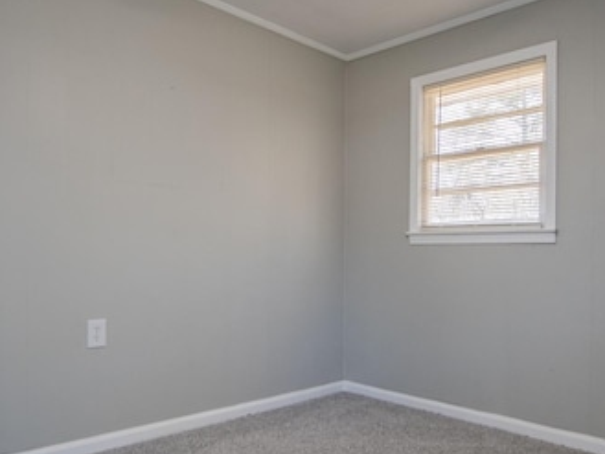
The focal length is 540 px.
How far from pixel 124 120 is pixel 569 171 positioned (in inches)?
89.1

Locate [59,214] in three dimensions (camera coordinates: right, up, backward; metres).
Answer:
(-1.10, 0.05, -2.52)

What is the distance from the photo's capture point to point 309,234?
11.9 ft

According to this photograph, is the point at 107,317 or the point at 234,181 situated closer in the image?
the point at 107,317

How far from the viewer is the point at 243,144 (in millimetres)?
3271

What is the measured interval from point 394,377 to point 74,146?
2311 mm

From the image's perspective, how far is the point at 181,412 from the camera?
2.88m

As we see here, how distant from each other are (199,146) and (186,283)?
2.50ft

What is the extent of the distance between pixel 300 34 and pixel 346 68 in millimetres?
494

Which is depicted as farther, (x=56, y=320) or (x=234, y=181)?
(x=234, y=181)

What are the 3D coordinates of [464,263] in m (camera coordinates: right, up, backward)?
(0.96, -0.22, -3.16)

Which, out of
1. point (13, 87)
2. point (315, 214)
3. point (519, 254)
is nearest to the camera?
point (13, 87)

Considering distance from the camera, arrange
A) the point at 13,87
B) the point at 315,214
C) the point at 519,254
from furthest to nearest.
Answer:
1. the point at 315,214
2. the point at 519,254
3. the point at 13,87

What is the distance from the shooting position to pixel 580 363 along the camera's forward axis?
2.66 meters

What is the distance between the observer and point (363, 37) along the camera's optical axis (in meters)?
3.57

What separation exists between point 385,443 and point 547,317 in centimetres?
108

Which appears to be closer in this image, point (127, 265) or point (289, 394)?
point (127, 265)

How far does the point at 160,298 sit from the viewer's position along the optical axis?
284cm

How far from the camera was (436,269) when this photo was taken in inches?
130

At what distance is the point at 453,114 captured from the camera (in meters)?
3.32

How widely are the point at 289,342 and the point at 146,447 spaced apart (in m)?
1.14

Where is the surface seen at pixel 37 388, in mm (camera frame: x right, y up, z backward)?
(-1175, -725, -2409)

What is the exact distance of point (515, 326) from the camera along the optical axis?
114 inches
